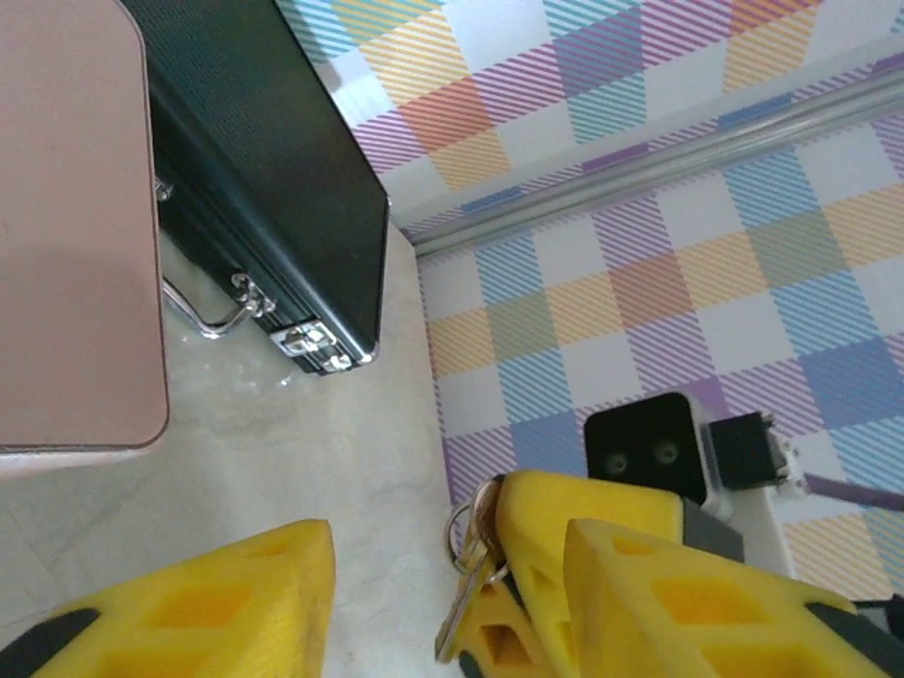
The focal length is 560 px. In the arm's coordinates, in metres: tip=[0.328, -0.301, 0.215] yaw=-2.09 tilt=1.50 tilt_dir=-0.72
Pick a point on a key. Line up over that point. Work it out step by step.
Key: pixel (465, 601)
Where the gripper would land: left of the image
Error right in the image ≈ 0.024 m
Error up in the image ≈ 0.003 m
Image right, in the arm's axes = (cos(yaw), sin(yaw)) = (cos(-2.09), sin(-2.09)) = (-0.496, -0.868)
Image up, in the arm's axes = (-sin(yaw), cos(yaw)) = (0.868, -0.496)
Move = error right × image right + error up × image up = 0.024 × (-0.496, -0.868) + 0.003 × (0.868, -0.496) = (-0.009, -0.022) m
New position = tip + move = (0.328, -0.301) + (-0.009, -0.022) = (0.319, -0.323) m
Length of the move = √((-0.009)² + (-0.022)²) = 0.024 m
Lined up to begin with (within 0.02 m)? 0.024 ≥ 0.02, so no
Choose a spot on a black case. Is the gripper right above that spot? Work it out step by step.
Black case: pixel (270, 185)
Where the gripper would land: left of the image
Error right in the image ≈ 0.004 m
Error up in the image ≈ 0.263 m
Image right, in the arm's axes = (cos(yaw), sin(yaw)) = (cos(-2.09), sin(-2.09)) = (-0.496, -0.868)
Image up, in the arm's axes = (-sin(yaw), cos(yaw)) = (0.868, -0.496)
Move = error right × image right + error up × image up = 0.004 × (-0.496, -0.868) + 0.263 × (0.868, -0.496) = (0.226, -0.134) m
New position = tip + move = (0.328, -0.301) + (0.226, -0.134) = (0.554, -0.435) m
Length of the move = √(0.226² + (-0.134)²) = 0.263 m
Lined up (within 0.02 m)? 0.263 ≥ 0.02, so no
